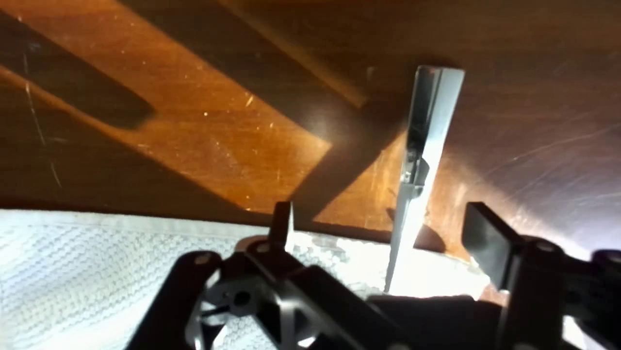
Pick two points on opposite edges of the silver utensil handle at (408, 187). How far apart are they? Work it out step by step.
Actual size ≈ 9.8 cm
Edge pixels: (389, 261), (442, 67)
Size in pixels = √((442 - 389)² + (261 - 67)²) = 201 px
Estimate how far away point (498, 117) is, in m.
0.15
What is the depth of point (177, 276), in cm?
10.2
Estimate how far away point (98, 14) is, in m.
0.13
